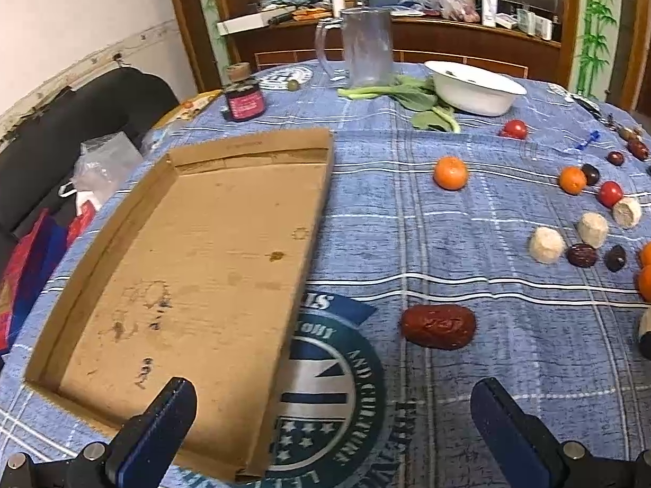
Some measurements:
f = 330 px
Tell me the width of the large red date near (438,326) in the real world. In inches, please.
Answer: I'd say 1.0 inches.
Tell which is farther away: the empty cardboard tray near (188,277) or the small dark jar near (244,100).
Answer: Farther: the small dark jar
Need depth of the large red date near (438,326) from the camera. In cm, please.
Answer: The large red date near (438,326) sits about 17.3 centimetres away.
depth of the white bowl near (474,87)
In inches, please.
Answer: Roughly 13.1 inches from the viewpoint.
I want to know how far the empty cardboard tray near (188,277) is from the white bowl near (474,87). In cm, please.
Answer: Somewhere around 39.5 centimetres.
